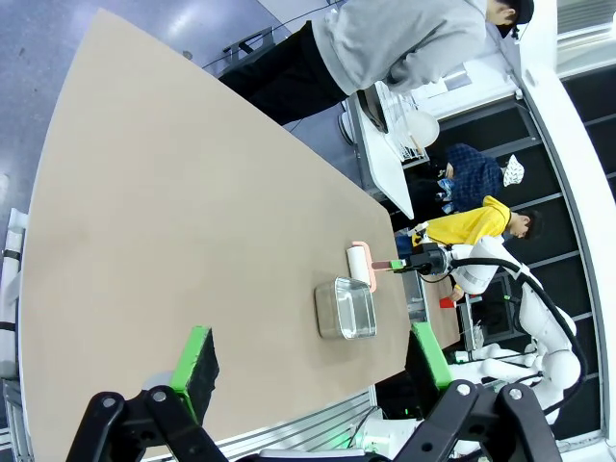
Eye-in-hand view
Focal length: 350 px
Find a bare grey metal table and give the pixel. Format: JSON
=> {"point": null}
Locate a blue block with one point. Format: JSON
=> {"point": null}
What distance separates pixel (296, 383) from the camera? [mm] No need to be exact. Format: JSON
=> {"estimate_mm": 557}
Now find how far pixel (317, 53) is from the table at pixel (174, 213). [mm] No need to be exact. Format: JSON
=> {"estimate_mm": 863}
